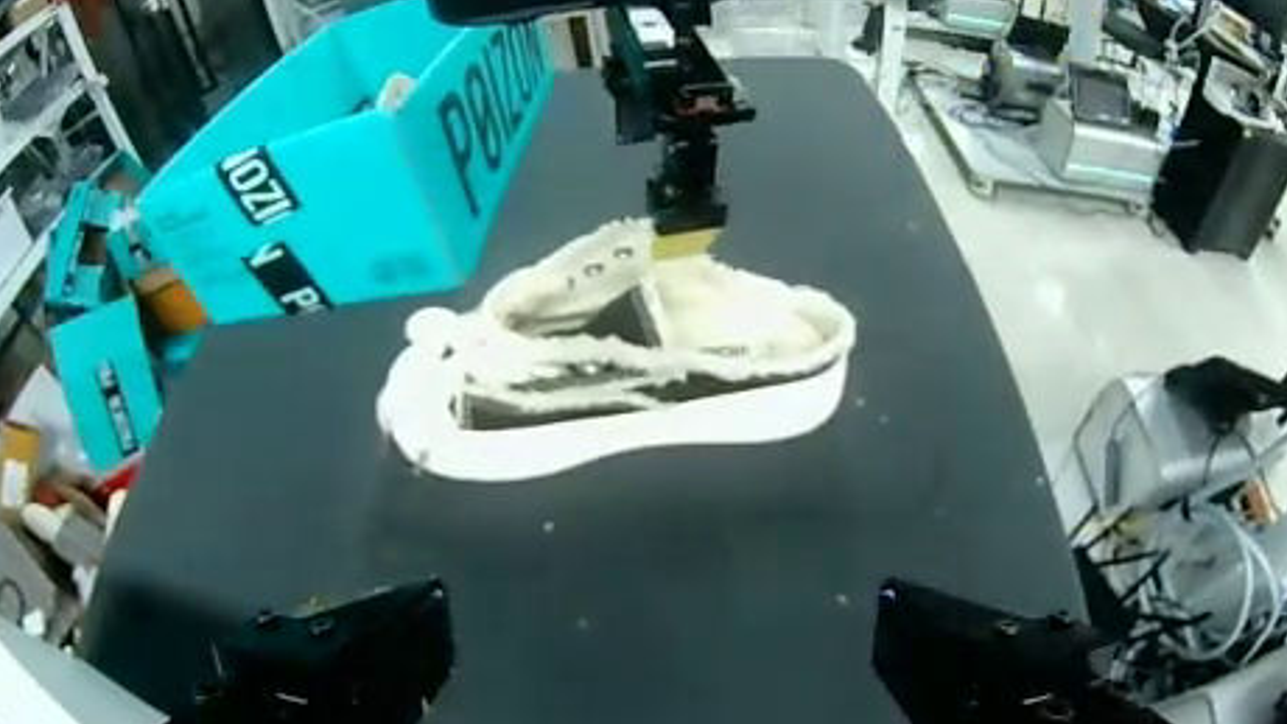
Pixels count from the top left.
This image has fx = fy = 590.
Turning the picture 90 degrees anticlockwise into portrait, which half would hold the shoebox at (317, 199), the top or bottom?
bottom

With pixel rows counted downward from the top edge, which has the smaller row number, the shoe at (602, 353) or the shoebox?
the shoebox

If each object's y is its pixel distance from the top edge of the image, which is farther from zero, the shoe or the shoebox?
the shoe

For a person standing opposite the camera and facing it, which side of the shoe is the shoebox on from their point of view, right or left?
right

